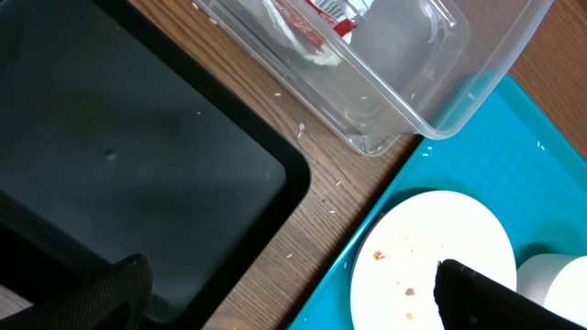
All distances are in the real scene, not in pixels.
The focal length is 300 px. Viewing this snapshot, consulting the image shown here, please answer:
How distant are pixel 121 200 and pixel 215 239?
0.262ft

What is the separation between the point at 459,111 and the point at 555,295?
233mm

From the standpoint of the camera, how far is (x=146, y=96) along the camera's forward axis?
23.9cm

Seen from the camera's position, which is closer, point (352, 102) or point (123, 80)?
point (123, 80)

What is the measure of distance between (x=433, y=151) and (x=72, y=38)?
33.6cm

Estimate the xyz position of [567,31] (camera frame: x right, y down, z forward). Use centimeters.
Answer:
(34.1, -16.8, 36.9)

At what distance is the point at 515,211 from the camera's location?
1.111 feet

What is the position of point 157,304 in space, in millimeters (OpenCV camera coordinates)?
(-111, 113, 239)

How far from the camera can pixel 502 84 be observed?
32.3cm

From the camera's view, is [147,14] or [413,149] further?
[413,149]

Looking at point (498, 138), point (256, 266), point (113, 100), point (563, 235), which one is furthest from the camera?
point (563, 235)

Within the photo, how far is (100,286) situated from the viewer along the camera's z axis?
7.2 centimetres

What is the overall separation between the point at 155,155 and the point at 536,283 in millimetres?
385

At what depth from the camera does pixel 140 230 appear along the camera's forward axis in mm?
237

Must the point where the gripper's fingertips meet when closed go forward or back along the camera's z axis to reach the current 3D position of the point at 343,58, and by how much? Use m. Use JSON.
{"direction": "forward", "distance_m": 0.085}

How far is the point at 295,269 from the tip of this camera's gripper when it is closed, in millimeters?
187

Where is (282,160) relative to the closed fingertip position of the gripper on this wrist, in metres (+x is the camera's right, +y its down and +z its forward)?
(-0.009, -0.038, 0.167)

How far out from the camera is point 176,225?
0.244 m

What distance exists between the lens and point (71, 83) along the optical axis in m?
0.226

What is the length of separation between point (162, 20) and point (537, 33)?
1.374ft

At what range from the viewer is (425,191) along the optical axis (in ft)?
1.005

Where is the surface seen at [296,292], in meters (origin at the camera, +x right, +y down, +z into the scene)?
(0.002, 0.116, 0.271)

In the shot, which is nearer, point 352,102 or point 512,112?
point 352,102

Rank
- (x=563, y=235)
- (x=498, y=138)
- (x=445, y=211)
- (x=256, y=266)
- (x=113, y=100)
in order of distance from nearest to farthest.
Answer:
1. (x=113, y=100)
2. (x=256, y=266)
3. (x=445, y=211)
4. (x=498, y=138)
5. (x=563, y=235)

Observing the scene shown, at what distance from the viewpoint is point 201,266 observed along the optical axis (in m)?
0.249

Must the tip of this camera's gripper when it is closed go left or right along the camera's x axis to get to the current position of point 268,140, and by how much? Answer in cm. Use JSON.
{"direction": "left", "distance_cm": 2.1}

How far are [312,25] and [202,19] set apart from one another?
12.7 cm
